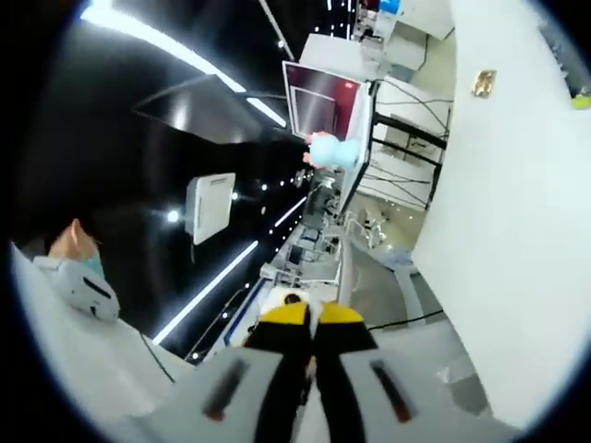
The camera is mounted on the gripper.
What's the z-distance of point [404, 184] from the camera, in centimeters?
It's 154.0 centimeters away.
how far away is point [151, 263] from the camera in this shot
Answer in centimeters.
185.5 centimeters from the camera.
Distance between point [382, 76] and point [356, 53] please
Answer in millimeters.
Around 798 millimeters.
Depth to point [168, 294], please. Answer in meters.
Close to 2.264 meters.
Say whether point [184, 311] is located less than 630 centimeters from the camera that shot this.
Yes
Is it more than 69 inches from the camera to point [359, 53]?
Yes
